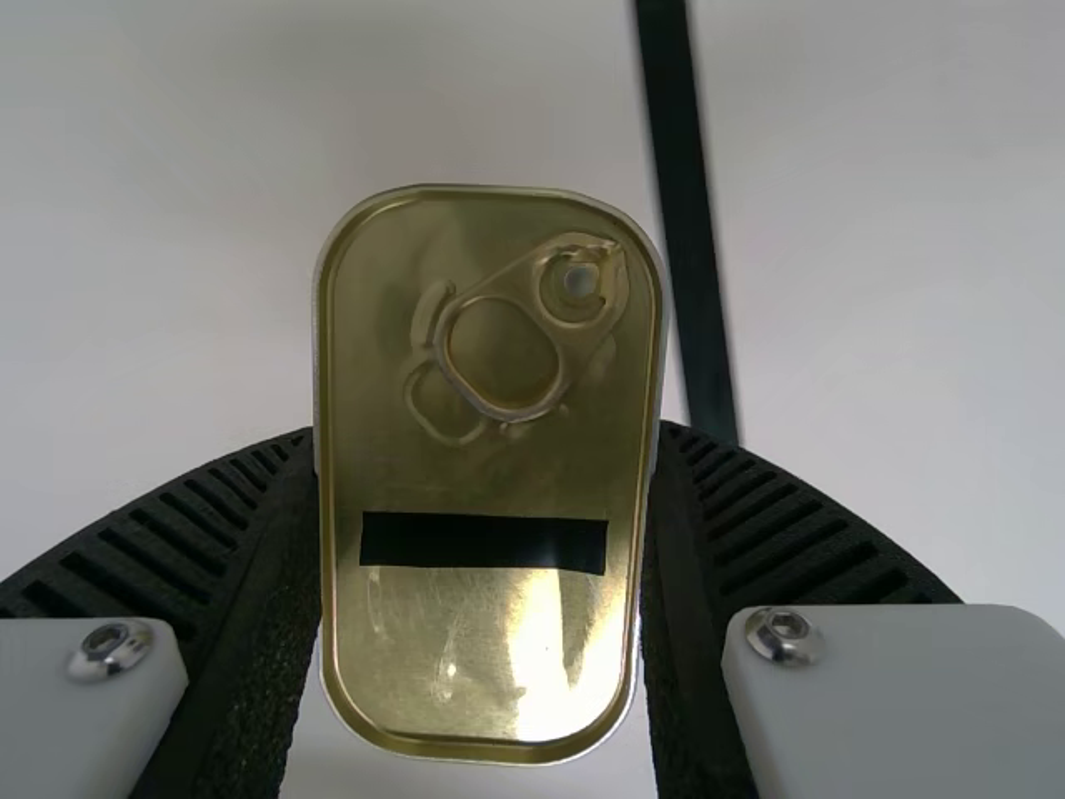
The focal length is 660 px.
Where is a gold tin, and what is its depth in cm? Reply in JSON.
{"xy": [490, 317], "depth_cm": 10.0}
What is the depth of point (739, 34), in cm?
20.3
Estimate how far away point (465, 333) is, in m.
0.100
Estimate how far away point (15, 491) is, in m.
0.254
